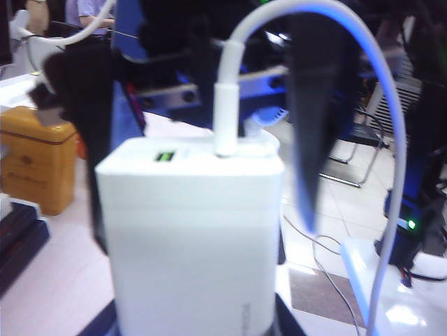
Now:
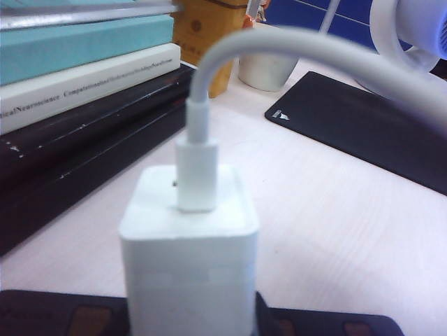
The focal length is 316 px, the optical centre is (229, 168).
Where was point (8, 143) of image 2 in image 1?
out of view
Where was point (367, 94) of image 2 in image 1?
hidden
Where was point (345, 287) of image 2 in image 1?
out of view
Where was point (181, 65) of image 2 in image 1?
[14, 205]
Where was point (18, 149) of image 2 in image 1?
out of view
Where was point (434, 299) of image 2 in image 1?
out of view
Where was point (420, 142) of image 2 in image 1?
hidden
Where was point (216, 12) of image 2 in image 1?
[43, 149]
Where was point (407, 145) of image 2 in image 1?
hidden
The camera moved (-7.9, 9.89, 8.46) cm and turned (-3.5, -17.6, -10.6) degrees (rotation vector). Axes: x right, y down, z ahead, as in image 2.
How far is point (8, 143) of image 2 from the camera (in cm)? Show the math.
In image 1: out of view, so can't triangulate
Estimated depth ≈ 18.3 cm
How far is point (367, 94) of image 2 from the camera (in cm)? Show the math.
In image 1: hidden, so can't triangulate
Estimated depth ≈ 63.2 cm
